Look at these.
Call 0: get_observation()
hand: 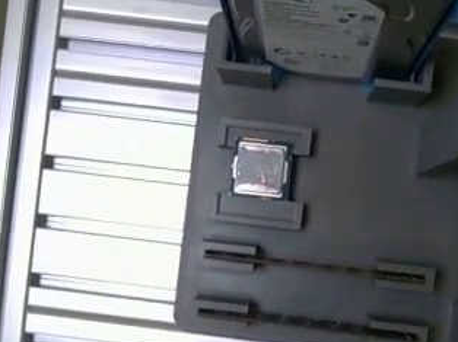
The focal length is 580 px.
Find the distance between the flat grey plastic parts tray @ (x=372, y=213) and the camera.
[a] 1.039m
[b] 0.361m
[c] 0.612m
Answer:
b
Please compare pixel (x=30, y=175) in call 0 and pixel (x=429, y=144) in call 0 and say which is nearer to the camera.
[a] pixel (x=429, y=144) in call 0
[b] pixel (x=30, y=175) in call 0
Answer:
a
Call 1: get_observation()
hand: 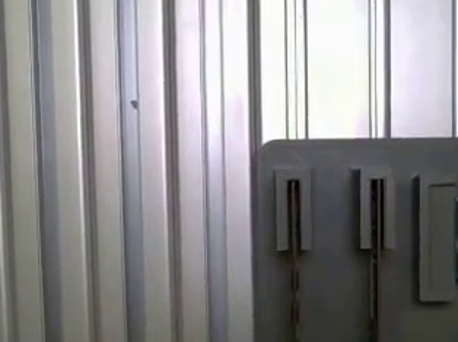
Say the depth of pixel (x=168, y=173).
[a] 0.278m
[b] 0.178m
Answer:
a
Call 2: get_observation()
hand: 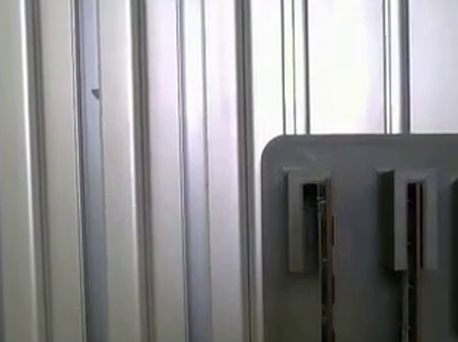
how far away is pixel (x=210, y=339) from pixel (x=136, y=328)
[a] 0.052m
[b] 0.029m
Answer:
b
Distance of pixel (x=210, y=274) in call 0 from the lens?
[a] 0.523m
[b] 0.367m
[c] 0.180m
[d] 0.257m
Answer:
b
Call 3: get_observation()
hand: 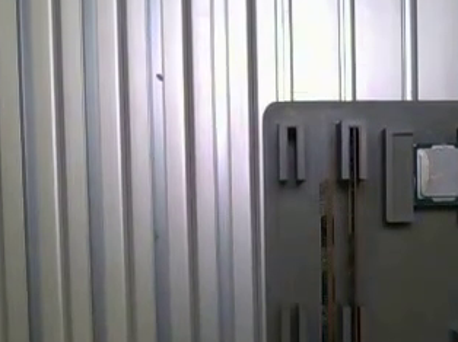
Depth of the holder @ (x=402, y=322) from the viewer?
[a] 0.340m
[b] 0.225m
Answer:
a
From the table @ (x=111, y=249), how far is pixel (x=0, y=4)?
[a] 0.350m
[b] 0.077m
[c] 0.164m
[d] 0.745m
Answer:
c
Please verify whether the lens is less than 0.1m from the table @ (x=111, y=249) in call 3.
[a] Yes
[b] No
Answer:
b
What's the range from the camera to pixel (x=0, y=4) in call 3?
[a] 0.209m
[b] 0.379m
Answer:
b
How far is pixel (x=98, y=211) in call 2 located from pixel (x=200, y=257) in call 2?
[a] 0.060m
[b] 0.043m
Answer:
b
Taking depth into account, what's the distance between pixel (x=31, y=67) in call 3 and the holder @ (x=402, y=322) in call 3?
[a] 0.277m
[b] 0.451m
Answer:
a
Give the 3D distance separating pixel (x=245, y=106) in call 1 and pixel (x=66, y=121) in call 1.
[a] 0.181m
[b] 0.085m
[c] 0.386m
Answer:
b
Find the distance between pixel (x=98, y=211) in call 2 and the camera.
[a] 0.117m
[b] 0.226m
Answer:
b
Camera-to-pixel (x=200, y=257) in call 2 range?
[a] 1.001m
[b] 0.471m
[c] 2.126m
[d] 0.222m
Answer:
d
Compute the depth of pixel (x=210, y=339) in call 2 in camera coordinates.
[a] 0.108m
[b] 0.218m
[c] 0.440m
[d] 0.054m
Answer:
b
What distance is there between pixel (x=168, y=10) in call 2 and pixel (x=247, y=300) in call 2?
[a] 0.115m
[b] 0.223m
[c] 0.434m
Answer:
a
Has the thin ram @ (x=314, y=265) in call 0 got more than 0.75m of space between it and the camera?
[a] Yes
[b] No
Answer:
b
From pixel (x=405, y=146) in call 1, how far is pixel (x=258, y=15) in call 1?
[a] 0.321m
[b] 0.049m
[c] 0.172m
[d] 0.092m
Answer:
d
